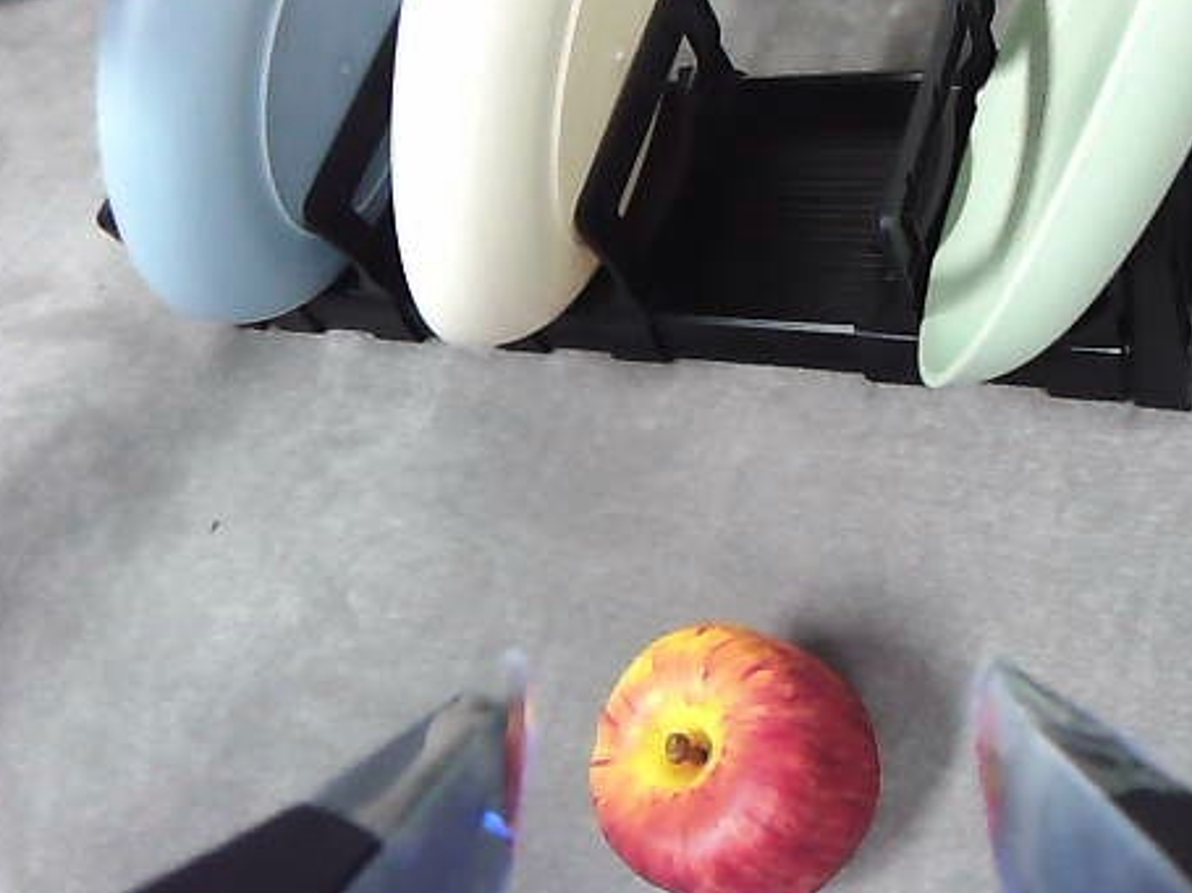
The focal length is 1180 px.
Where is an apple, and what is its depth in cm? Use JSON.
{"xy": [737, 765], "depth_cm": 27.6}
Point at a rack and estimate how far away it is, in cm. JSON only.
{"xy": [789, 210], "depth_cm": 42.3}
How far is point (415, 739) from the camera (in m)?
0.108
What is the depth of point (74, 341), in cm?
55.5
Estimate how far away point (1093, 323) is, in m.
0.332
